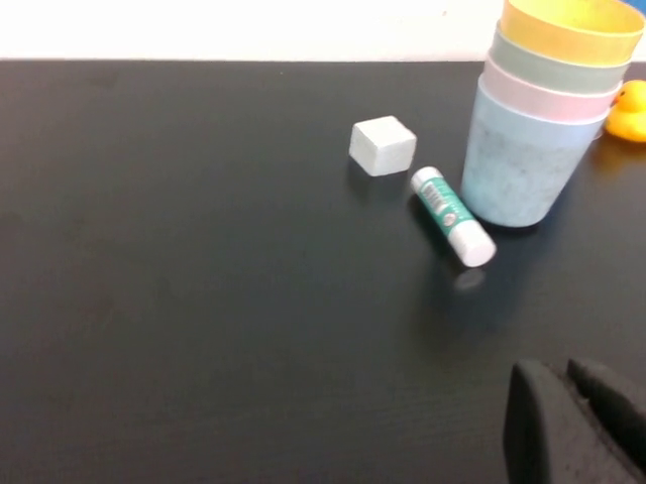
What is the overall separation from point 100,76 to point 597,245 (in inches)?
17.28

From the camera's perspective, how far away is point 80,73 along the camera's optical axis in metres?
0.556

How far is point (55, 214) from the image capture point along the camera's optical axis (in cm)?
39.3

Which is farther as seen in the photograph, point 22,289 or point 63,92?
point 63,92

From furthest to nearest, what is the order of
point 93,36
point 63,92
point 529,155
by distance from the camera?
point 93,36, point 63,92, point 529,155

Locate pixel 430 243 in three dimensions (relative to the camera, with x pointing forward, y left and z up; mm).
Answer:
(413, -71, 3)

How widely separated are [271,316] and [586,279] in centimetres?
20.9

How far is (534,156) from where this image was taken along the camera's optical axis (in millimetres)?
386

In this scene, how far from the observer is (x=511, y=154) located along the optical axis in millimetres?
393

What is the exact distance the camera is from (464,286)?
0.382 m

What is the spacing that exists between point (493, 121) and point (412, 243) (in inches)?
3.66

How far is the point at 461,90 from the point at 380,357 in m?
0.379

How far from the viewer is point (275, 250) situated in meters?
0.389

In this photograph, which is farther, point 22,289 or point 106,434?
point 22,289

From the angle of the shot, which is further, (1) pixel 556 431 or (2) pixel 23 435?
(2) pixel 23 435

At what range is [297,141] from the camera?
503 mm

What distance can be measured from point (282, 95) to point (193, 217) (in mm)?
206

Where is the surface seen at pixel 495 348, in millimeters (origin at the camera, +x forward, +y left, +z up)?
(344, -95, -56)

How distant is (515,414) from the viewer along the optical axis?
0.368ft

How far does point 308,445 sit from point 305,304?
0.303ft

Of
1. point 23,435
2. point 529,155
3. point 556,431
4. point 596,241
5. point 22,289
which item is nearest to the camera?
point 556,431

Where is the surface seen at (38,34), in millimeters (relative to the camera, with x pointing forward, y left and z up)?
(564, 261, 195)

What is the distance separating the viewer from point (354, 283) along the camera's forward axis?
1.223ft
